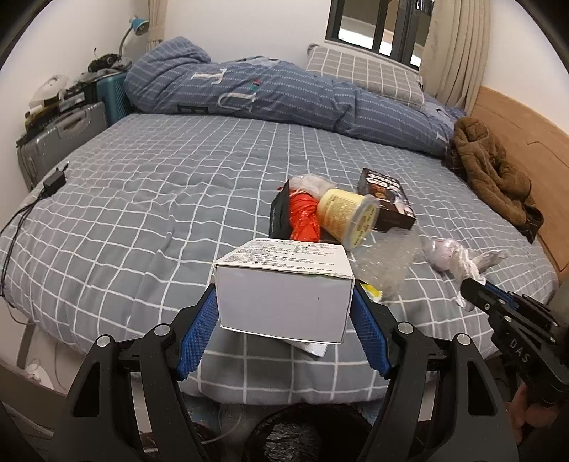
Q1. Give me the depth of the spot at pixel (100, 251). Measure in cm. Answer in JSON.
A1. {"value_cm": 23.6}

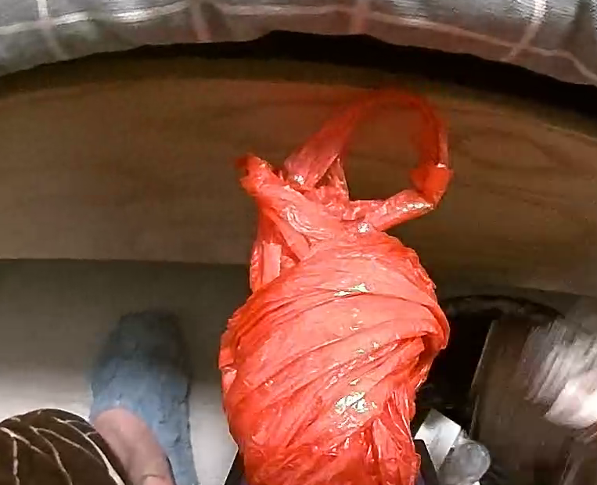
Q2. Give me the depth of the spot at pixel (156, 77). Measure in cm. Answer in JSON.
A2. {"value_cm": 17.4}

